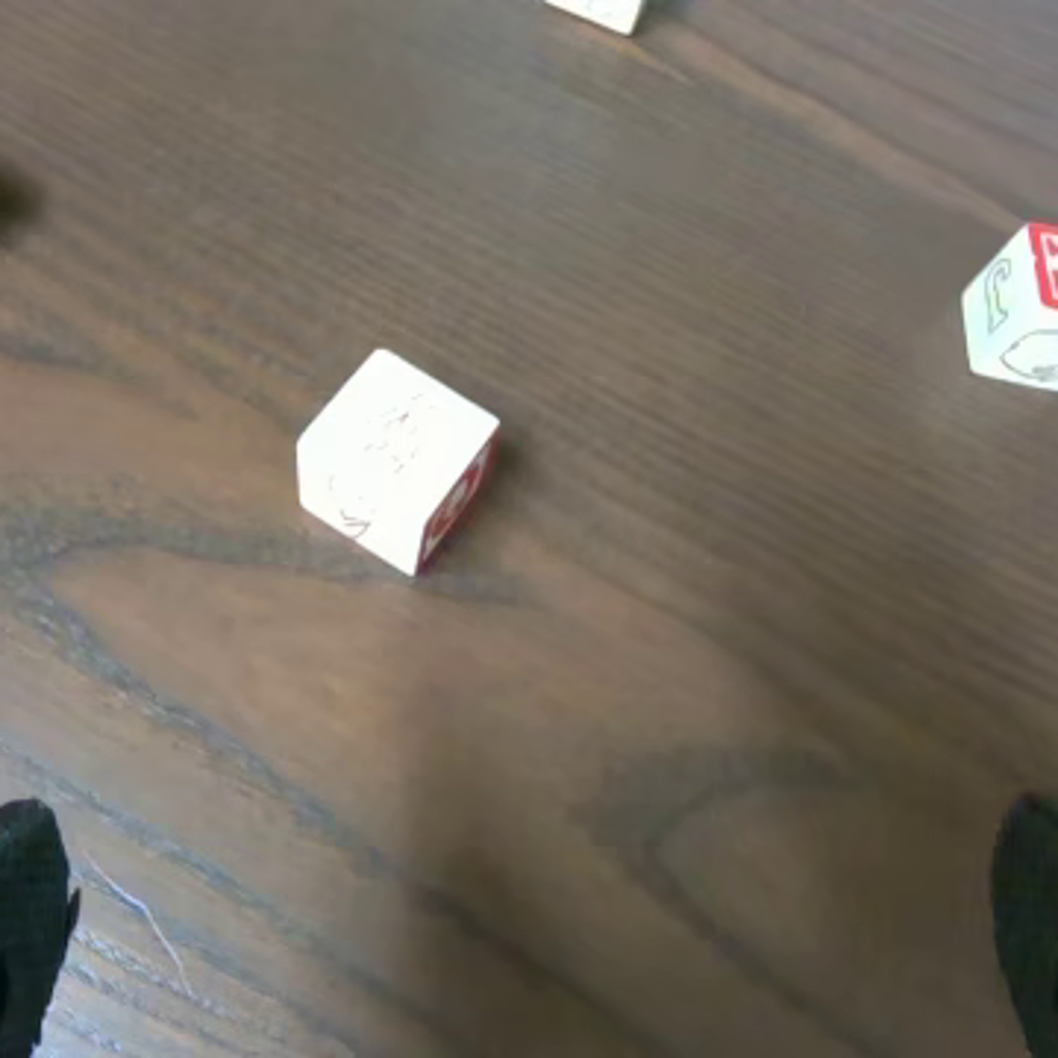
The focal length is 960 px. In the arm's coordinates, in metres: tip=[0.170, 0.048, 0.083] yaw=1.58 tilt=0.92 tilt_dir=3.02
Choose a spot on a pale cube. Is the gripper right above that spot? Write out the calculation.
Pale cube: at (1047, 307)
Going straight down, the gripper lands at: (429, 940)
Gap right in the image ≈ 0.146 m
Gap up in the image ≈ 0.146 m
Image right, in the arm's axes = (cos(yaw), sin(yaw)) = (cos(1.58), sin(1.58)) = (-0.009, 1.000)
Image up, in the arm's axes = (-sin(yaw), cos(yaw)) = (-1.000, -0.009)
Move = gap right × image right + gap up × image up = 0.146 × (-0.009, 1.000) + 0.146 × (-1.000, -0.009) = (-0.147, 0.145) m
Target = tip + move = (0.170, 0.048) + (-0.147, 0.145) = (0.023, 0.193) m
Distance to move = √((-0.147)² + 0.145²) = 0.206 m
Lined up (within 0.02 m)? 0.206 ≥ 0.02, so no
